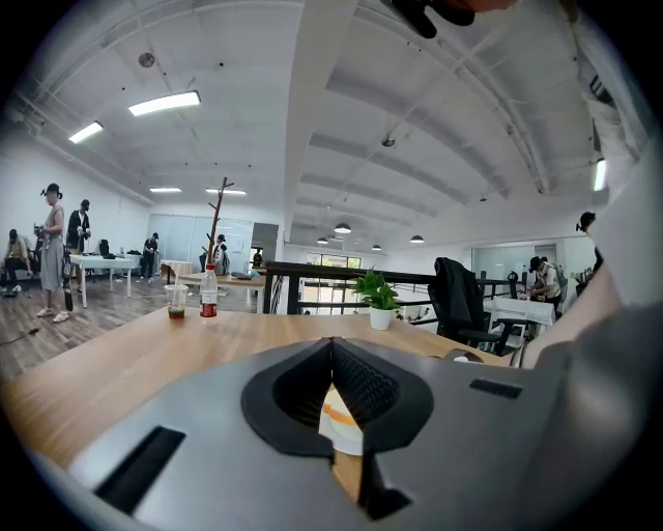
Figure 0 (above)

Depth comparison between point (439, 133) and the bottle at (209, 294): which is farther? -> point (439, 133)
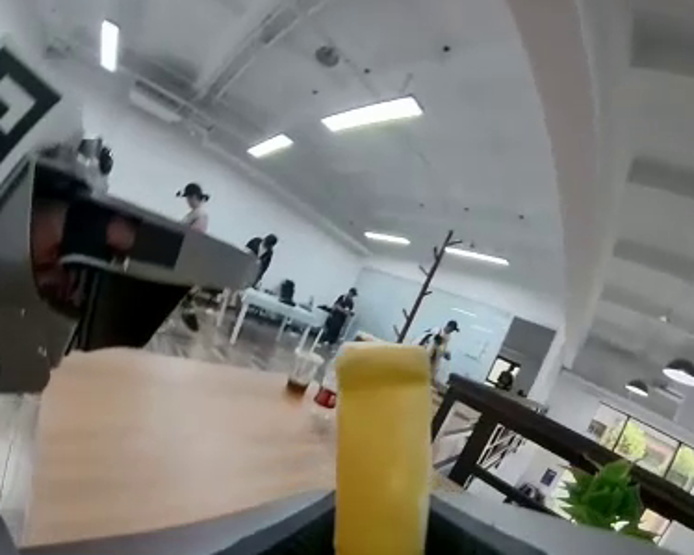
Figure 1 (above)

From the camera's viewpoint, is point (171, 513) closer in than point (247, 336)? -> yep
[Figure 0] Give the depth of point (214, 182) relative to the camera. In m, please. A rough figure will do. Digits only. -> 4.5
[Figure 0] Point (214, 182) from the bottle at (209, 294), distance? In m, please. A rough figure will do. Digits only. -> 6.2
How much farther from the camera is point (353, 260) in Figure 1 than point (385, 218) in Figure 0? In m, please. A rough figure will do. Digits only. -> 1.1
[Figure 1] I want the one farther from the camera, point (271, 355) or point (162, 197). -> point (162, 197)
